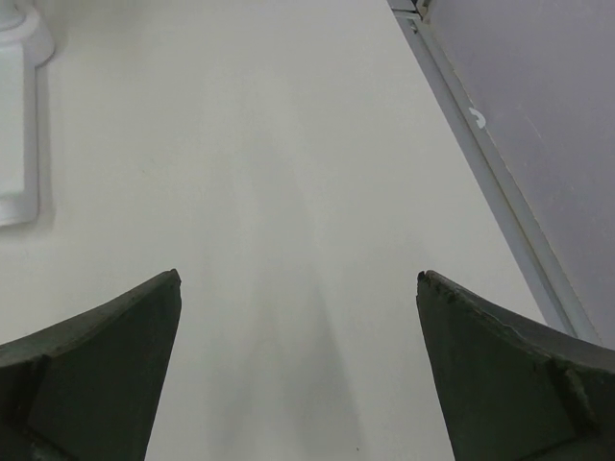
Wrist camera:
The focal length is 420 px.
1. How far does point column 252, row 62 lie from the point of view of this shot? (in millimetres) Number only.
379
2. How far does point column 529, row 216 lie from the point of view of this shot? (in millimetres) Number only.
378
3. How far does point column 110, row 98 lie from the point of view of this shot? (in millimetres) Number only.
322
